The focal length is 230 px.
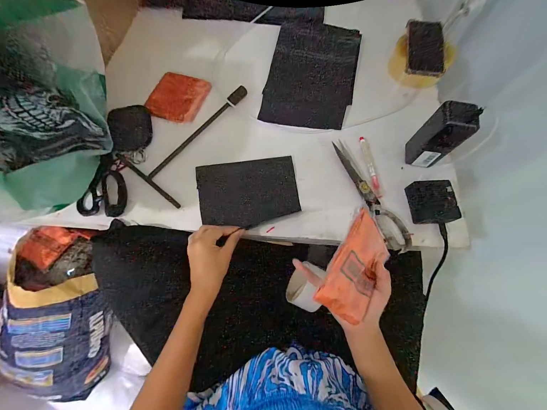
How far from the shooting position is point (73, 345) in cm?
74.4

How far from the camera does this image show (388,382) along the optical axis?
1.030ft

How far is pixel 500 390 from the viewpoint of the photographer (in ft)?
1.787

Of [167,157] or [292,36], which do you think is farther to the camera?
[292,36]

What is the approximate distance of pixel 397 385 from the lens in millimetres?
314

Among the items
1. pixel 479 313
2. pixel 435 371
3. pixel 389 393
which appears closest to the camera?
pixel 389 393

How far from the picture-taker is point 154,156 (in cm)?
48.2

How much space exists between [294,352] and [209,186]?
34.2 cm

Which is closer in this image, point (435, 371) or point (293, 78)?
point (293, 78)

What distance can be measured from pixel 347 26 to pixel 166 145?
1.844ft

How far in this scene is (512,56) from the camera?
67.4 cm

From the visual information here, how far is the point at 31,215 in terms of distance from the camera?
0.303 m

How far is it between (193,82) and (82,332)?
847 millimetres

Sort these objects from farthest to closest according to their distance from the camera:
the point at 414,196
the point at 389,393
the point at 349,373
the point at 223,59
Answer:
the point at 223,59 > the point at 414,196 > the point at 349,373 > the point at 389,393

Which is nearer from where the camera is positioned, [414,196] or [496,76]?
[414,196]

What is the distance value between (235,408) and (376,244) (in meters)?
0.304

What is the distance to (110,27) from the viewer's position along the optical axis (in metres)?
0.600

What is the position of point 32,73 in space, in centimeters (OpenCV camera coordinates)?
(-40.8, -22.3, 39.2)

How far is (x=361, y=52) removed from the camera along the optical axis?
1.981ft

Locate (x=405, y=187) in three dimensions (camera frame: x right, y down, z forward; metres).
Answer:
(0.263, -0.034, 0.461)

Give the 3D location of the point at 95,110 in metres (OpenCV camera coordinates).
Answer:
(-0.319, -0.170, 0.417)

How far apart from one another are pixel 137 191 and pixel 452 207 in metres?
0.582

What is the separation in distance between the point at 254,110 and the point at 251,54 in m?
0.173
